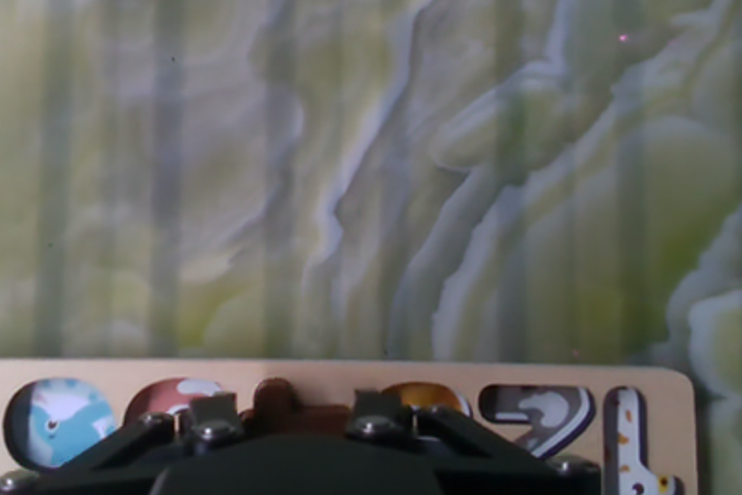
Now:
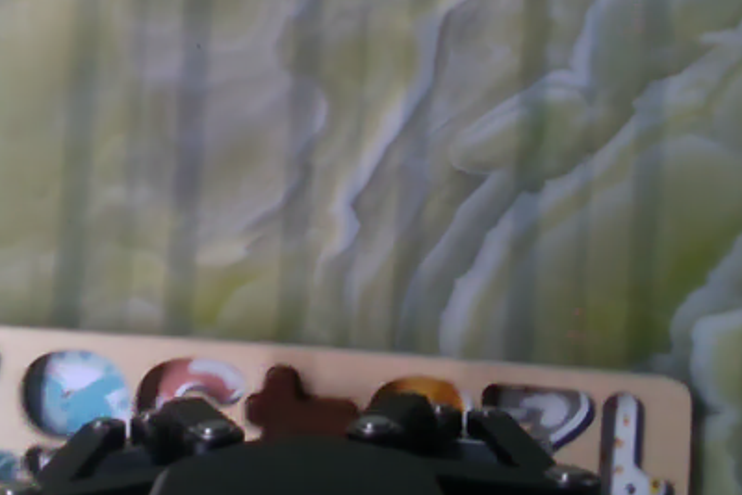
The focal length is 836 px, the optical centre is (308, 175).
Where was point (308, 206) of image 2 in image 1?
[291, 215]
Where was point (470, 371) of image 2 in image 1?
[465, 374]
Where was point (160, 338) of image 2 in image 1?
[146, 360]
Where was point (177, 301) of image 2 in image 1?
[161, 321]
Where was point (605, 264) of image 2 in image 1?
[596, 254]
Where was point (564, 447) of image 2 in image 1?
[567, 447]
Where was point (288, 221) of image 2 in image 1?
[271, 231]
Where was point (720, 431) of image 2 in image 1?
[726, 418]
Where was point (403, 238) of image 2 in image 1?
[389, 240]
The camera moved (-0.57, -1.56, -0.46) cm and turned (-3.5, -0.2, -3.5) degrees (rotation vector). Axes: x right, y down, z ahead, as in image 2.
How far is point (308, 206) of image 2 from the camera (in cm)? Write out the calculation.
In image 1: (291, 215)
Lens distortion: small
Without the rotation = (291, 215) rotated by (3.5, 0.2, 3.5) degrees = (293, 163)
Shift in y = 163 - 206 = -43 px
Pixels from centre = 163 - 175 = -12 px
Depth = (focal length * move down - pixels from centre * move ahead) / shift = (836 * (-1.56) - (-12) * (-0.46)) / (-43) = (-1304.16 - 5.52) / (-43) = -1309.68 / (-43) = 30.5 cm
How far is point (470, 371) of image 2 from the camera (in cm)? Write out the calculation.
In image 1: (465, 374)
Lens distortion: small
Without the rotation = (465, 374) rotated by (3.5, 0.2, 3.5) degrees = (455, 330)
Shift in y = 330 - 371 = -41 px
Pixels from centre = 330 - 175 = 155 px
Depth = (focal length * move down - pixels from centre * move ahead) / shift = (836 * (-1.56) - 155 * (-0.46)) / (-41) = (-1304.16 - (-71.3)) / (-41) = -1232.86 / (-41) = 30.1 cm
